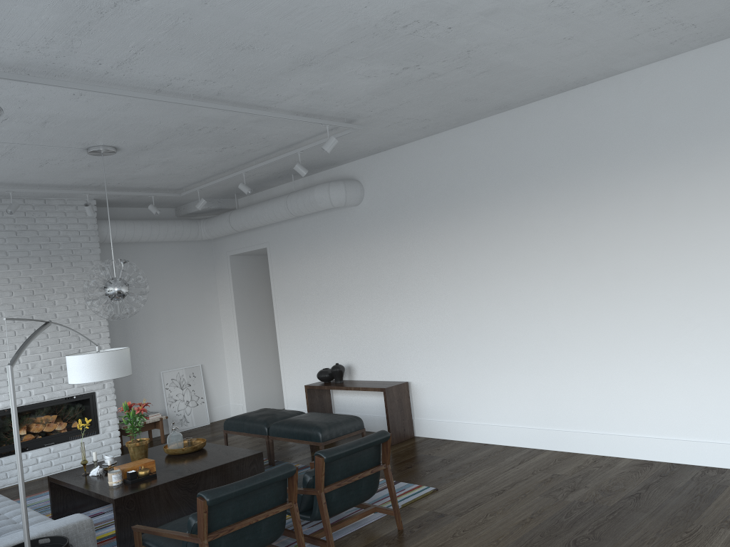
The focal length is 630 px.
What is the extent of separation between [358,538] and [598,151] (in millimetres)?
3679

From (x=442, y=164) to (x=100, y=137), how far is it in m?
3.29

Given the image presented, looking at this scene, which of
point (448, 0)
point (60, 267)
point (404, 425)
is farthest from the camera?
point (60, 267)

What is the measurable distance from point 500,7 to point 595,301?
9.35ft

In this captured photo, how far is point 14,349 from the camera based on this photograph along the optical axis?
23.3ft

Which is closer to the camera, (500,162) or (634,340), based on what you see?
(634,340)

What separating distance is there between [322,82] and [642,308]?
3168mm

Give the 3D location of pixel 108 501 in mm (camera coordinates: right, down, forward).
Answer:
(-1871, 1658, 4603)

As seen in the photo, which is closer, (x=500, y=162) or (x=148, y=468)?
(x=148, y=468)

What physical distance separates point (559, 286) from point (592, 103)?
1.62m

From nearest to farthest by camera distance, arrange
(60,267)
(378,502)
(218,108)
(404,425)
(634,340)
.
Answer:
(218,108) → (378,502) → (634,340) → (404,425) → (60,267)

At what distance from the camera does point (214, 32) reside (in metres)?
3.56

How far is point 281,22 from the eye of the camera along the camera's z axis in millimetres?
3536

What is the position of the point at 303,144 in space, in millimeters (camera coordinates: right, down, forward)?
(-625, -1305, 6413)

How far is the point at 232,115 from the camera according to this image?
5.14m

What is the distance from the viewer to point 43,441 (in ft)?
23.7

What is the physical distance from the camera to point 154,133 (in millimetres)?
5400

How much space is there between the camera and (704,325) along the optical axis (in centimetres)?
491

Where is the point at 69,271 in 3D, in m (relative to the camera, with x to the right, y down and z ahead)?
(-3.56, -0.03, 7.62)

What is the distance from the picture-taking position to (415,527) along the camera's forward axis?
4403 millimetres

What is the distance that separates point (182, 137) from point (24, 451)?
415 cm

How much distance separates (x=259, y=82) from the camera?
14.7ft
